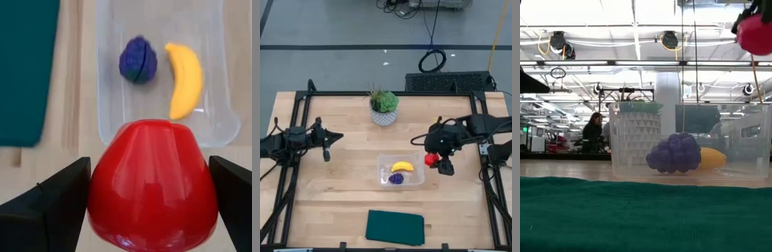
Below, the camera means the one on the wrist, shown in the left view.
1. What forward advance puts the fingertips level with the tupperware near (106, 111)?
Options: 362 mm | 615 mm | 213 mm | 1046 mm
213 mm
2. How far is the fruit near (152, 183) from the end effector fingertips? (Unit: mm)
32 mm
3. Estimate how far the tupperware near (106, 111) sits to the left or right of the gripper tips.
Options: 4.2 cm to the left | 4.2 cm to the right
4.2 cm to the left
